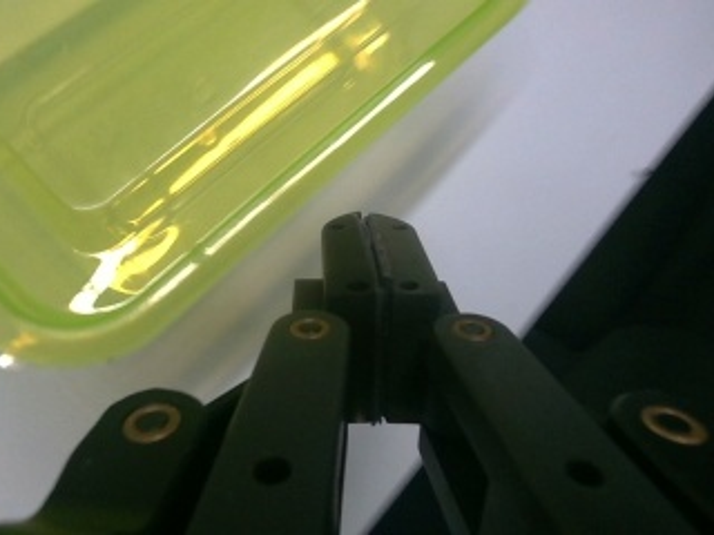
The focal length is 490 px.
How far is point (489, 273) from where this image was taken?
15.3 centimetres

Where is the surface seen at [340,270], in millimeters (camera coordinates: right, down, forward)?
(-3, 1, 92)

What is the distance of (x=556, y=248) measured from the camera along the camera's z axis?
0.161 metres

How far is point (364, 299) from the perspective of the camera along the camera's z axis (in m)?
0.085

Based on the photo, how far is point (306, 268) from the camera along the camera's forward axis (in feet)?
0.465

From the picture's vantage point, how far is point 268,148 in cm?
14.7

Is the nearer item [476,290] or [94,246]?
[94,246]

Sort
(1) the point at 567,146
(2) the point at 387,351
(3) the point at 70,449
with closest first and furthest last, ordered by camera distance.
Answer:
(2) the point at 387,351, (3) the point at 70,449, (1) the point at 567,146

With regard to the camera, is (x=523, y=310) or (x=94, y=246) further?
(x=523, y=310)

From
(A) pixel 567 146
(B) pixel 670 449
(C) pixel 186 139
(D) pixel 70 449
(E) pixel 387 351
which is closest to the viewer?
(B) pixel 670 449

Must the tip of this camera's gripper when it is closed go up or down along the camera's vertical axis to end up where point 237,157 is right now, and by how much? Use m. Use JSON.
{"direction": "up", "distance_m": 0.029}

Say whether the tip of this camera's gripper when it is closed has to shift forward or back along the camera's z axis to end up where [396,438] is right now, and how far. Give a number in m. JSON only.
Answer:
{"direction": "forward", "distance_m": 0.029}

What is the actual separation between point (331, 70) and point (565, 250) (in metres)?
0.096

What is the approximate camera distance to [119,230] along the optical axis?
0.132 meters

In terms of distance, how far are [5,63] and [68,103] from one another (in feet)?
0.070

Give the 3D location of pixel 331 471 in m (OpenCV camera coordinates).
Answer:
(-0.003, 0.022, 0.051)

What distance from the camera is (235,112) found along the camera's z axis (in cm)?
14.6

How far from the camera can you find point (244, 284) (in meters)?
0.137

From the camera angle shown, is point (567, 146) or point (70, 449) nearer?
point (70, 449)

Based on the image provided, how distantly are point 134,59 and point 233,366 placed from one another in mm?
97

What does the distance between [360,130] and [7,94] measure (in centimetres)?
10.4

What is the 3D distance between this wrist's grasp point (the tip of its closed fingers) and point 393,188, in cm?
5.1

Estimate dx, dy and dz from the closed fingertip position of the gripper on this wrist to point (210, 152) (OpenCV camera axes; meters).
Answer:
(-0.042, -0.030, 0.034)

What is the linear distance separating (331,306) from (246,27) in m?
0.111

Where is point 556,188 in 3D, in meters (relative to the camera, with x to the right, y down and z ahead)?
(0.067, -0.027, 0.166)

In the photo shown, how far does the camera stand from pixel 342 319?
0.283 feet

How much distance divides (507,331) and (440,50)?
4.83 inches
